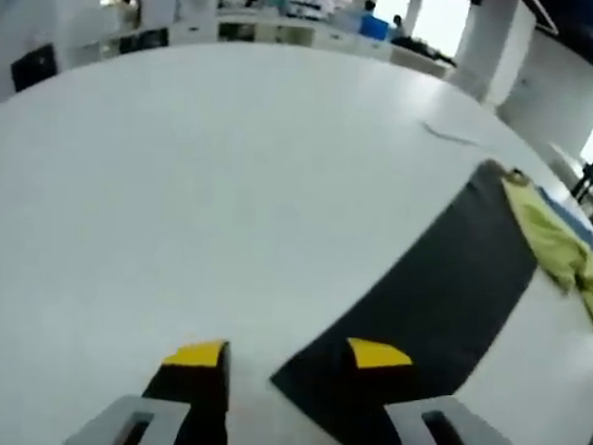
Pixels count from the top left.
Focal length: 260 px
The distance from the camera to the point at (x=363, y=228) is 201 mm.
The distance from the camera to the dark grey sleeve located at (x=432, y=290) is 168 mm.
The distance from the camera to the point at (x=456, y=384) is 119 mm.
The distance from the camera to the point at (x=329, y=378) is 119 mm.
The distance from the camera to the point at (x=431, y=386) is 118 mm.
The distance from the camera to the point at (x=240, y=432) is 93 mm.
